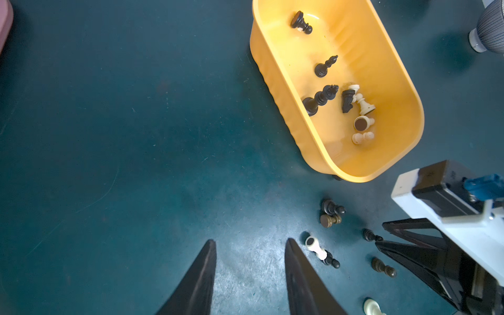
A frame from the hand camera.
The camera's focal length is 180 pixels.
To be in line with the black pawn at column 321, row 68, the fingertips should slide 10.5 cm to the right.
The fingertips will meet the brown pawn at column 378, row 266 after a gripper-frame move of 17.9 cm to the right, 15.3 cm down and 8.9 cm forward.
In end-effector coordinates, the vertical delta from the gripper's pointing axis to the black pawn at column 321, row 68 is 7.5 cm up.
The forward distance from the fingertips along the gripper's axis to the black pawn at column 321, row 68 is 22.2 cm.
